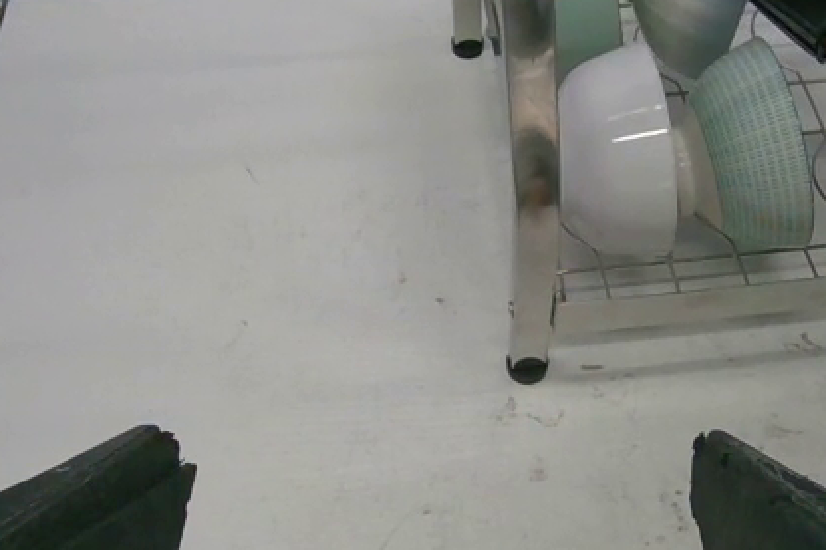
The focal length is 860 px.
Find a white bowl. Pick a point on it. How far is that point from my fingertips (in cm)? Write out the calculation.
Where the fingertips would meet: at (432, 444), depth ≈ 14.9 cm
White bowl: at (616, 116), depth ≈ 40.2 cm
Forward = object depth − fingertip depth = 40.2 − 14.9 = 25.3 cm
Right of the fingertips ≈ 7.8 cm
Down from the fingertips ≈ -12.4 cm
Distance = √(forward² + right² + down²) = √(25.3² + 7.8² + (-12.4)²) = 29.2 cm
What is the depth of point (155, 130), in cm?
58.0
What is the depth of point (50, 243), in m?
0.536
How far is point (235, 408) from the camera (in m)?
0.477
